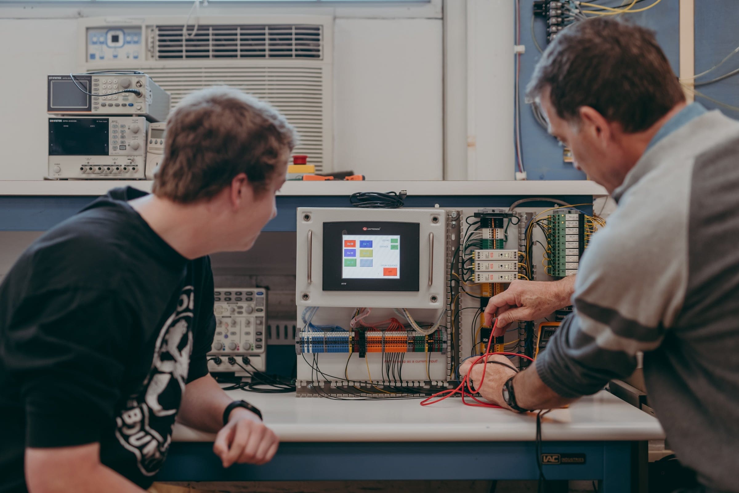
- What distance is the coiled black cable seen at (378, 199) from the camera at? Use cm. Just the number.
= 199.9
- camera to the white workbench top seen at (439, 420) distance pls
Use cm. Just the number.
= 161.2
